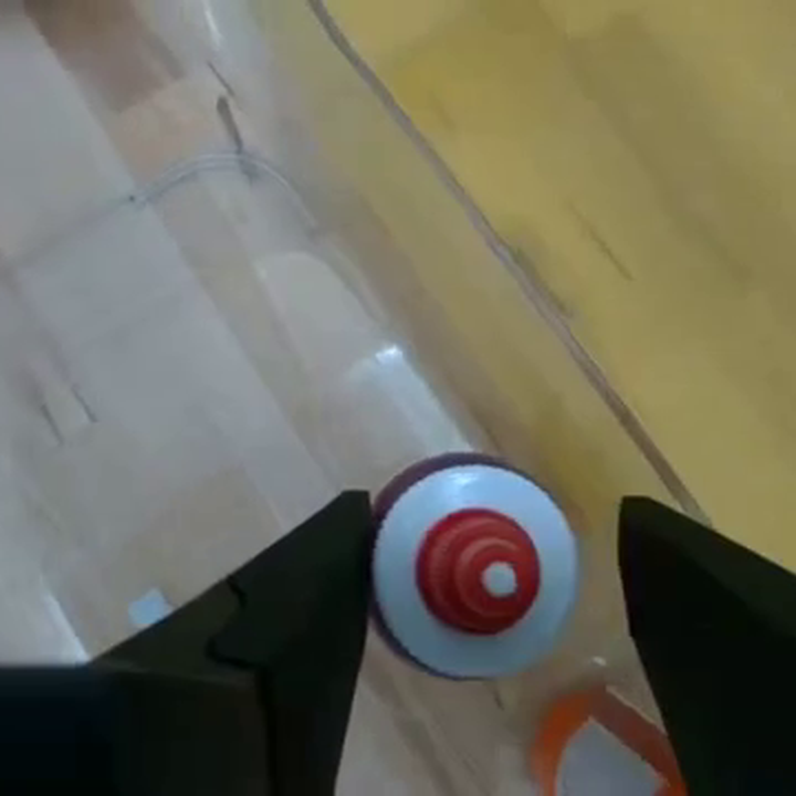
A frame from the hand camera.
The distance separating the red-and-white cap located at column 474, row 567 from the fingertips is 2 cm.
